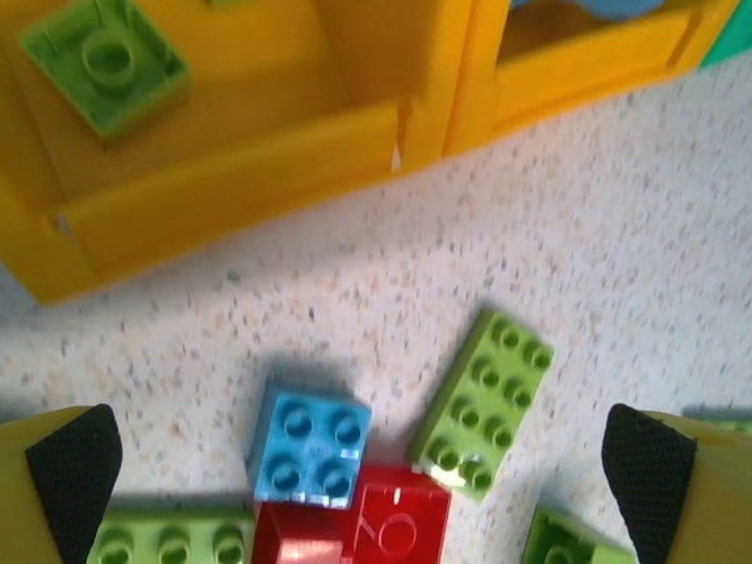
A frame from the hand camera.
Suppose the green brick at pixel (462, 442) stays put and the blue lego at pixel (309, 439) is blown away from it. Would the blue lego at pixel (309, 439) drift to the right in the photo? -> No
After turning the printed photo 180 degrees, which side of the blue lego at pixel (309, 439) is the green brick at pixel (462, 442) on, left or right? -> Left
